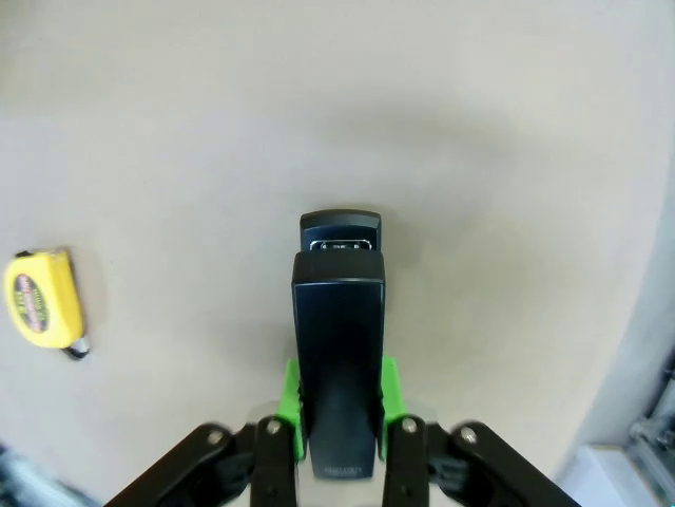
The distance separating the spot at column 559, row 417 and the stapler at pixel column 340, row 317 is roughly 189 mm.
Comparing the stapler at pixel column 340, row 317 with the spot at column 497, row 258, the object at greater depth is the spot at column 497, row 258.
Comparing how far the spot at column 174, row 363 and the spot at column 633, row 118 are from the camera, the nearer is the spot at column 633, row 118.
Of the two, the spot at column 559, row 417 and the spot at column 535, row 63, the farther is the spot at column 559, row 417.
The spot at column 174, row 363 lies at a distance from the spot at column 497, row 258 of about 210 mm.
